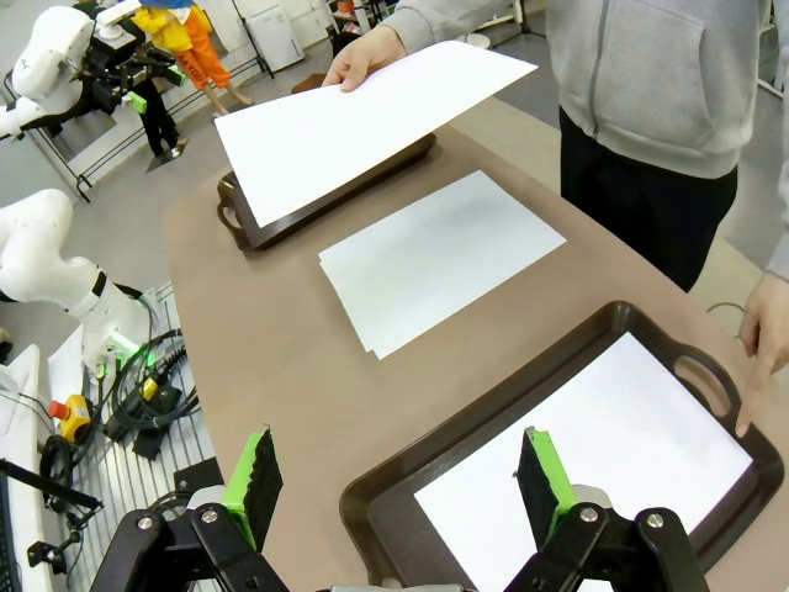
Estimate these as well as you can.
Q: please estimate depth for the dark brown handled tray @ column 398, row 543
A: Around 401 mm.
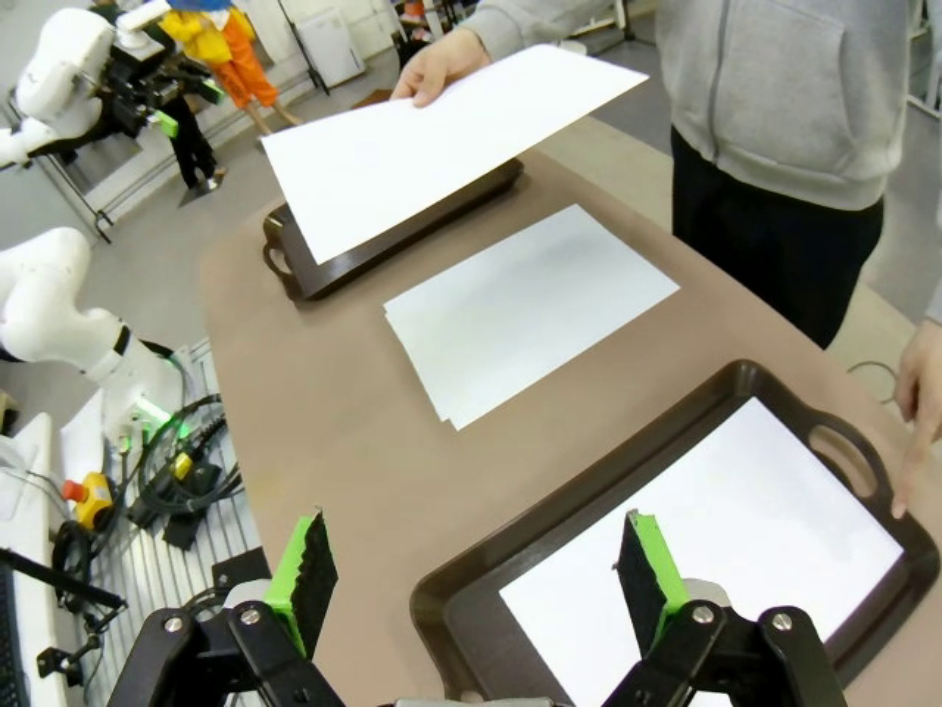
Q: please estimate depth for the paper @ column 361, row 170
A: Around 430 mm.
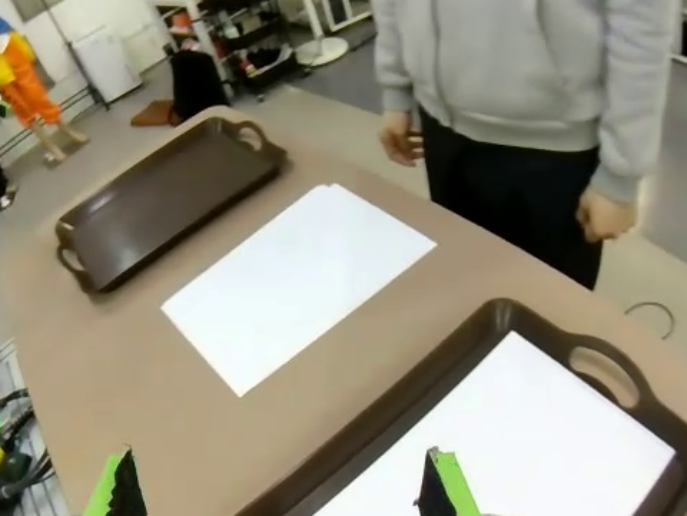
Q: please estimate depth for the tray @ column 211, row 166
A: Around 894 mm.
